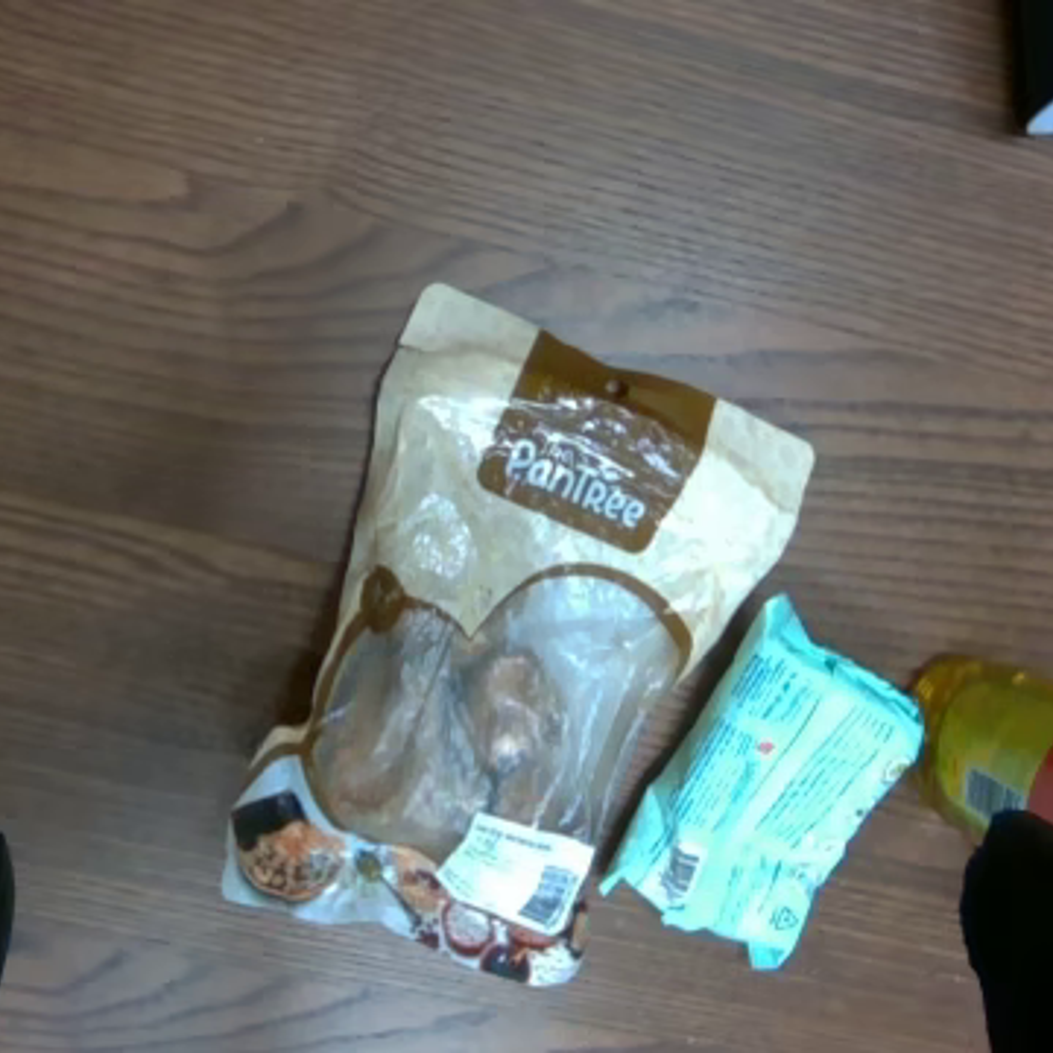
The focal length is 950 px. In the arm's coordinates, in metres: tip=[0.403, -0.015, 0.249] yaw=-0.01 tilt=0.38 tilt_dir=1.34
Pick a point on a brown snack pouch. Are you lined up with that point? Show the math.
Brown snack pouch: pixel (583, 495)
Spot straight below the gripper: (390, 573)
Gap right in the image ≈ 0.068 m
Gap up in the image ≈ 0.027 m
Image right, in the arm's axes = (cos(yaw), sin(yaw)) = (cos(-0.01), sin(-0.01)) = (1.000, -0.010)
Image up, in the arm's axes = (-sin(yaw), cos(yaw)) = (0.010, 1.000)
Move = gap right * image right + gap up * image up = 0.068 * (1.000, -0.010) + 0.027 * (0.010, 1.000) = (0.068, 0.026) m
Target = tip + move = (0.403, -0.015) + (0.068, 0.026) = (0.471, 0.011) m
Length of the move = sqrt(0.068^2 + 0.026^2) = 0.073 m
Lined up (within 0.02 m)? 0.073 >= 0.02, so no
